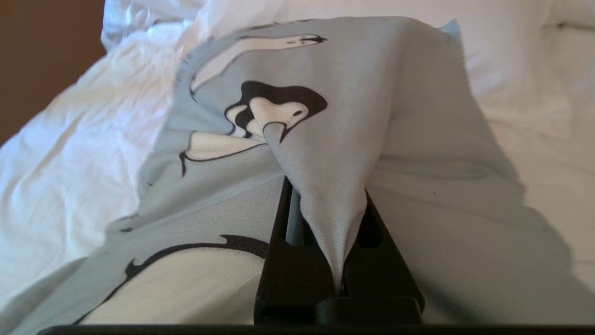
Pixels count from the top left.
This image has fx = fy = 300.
- pixel 145,125 distance from lens (cm): 60
- true distance pixel 16,228 to pixel 145,125 (cm): 26
- pixel 16,228 camera distance (cm): 46
- estimated depth of pixel 59,50 (cm): 142
- pixel 126,29 depth beyond pixel 69,158 (cm): 31
- pixel 115,44 camera depth (cm): 98
- distance from camera to pixel 72,125 (cm): 62
- line length pixel 115,44 to pixel 69,158 (cm): 60
